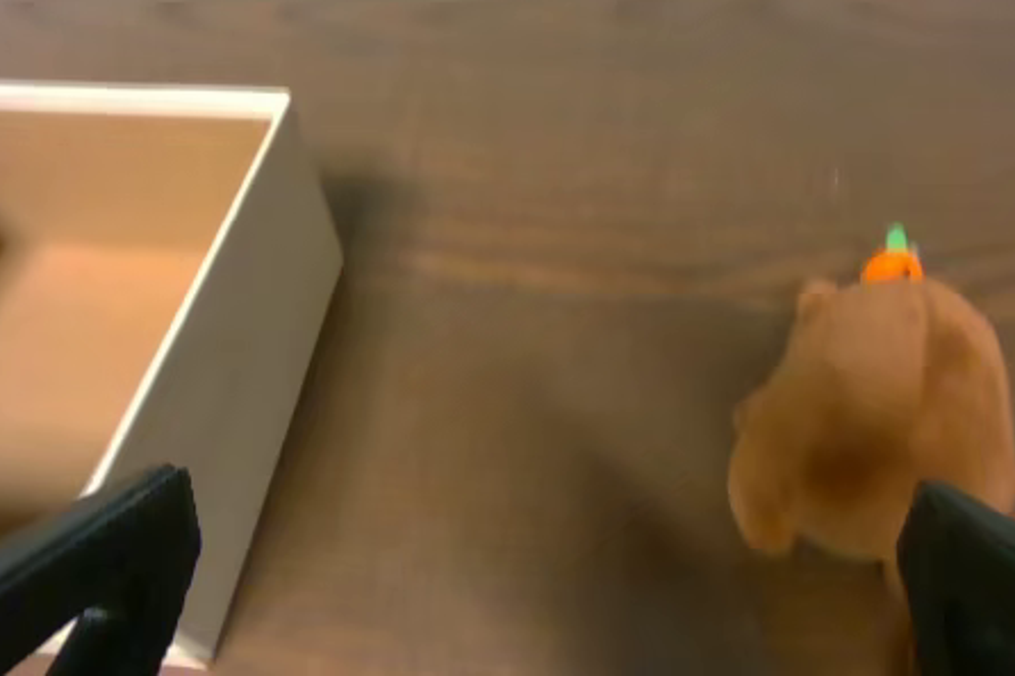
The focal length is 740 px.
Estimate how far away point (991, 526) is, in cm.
7.8
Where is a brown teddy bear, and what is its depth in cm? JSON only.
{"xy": [875, 415], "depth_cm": 22.1}
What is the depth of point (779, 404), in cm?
24.9
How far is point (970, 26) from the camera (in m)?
0.485
